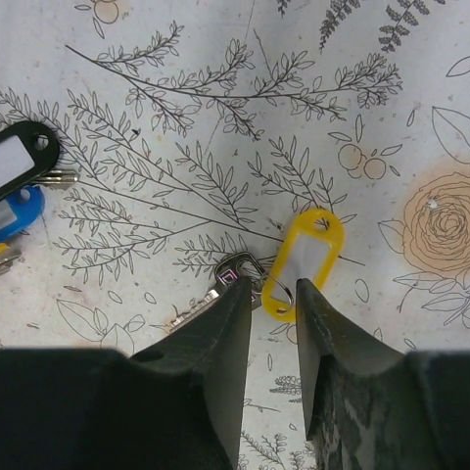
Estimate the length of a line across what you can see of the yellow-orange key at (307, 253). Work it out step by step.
True span ≈ 4.9 cm
Edge pixels: (275, 318), (329, 211)
Apparent span = sqrt((329 - 275)^2 + (318 - 211)^2) = 120 px
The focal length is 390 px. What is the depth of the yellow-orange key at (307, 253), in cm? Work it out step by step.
Depth = focal length * true span / apparent span = 390 * 4.9 / 120 = 15.9 cm
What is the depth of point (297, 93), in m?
0.138
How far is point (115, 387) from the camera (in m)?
0.032
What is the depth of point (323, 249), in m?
0.152
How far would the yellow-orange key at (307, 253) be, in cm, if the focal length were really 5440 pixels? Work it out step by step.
Depth = focal length * true span / apparent span = 5440 * 4.9 / 120 = 222.1 cm
